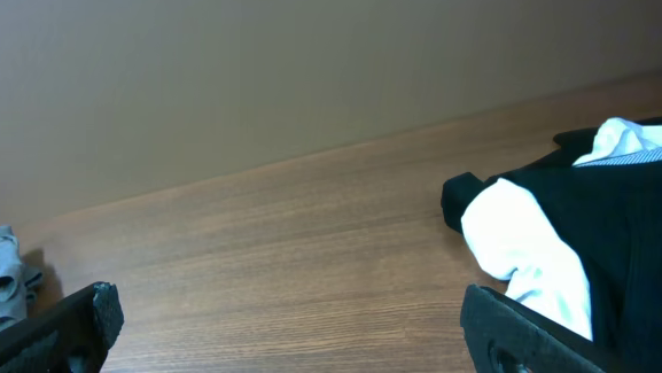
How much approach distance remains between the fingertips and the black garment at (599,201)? 20.8 cm
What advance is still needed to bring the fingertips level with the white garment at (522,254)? 15.9 cm
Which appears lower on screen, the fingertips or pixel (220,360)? pixel (220,360)
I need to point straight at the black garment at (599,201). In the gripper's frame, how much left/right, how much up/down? right by 26.6 cm, then down by 9.1 cm
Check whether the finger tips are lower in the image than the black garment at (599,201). yes
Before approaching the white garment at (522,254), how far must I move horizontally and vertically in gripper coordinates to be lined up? right by 17.6 cm, then down by 10.9 cm
